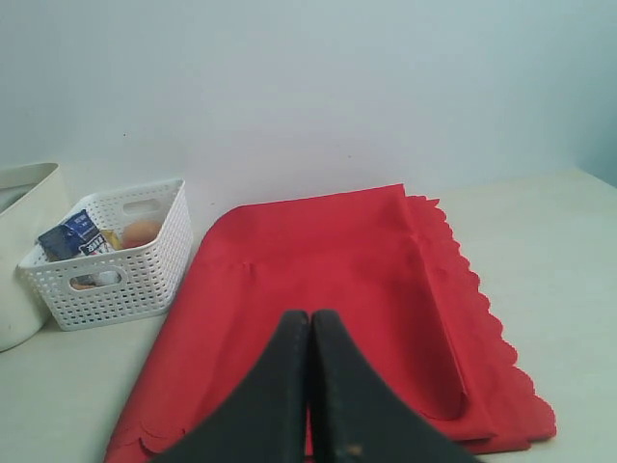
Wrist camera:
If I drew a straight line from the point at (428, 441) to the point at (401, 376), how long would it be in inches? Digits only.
13.4

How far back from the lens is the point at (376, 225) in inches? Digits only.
23.6

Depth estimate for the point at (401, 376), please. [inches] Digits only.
15.1

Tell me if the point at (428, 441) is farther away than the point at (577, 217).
no

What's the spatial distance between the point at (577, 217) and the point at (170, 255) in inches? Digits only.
19.5

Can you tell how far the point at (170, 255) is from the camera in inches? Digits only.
21.9

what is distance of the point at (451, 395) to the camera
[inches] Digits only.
13.8

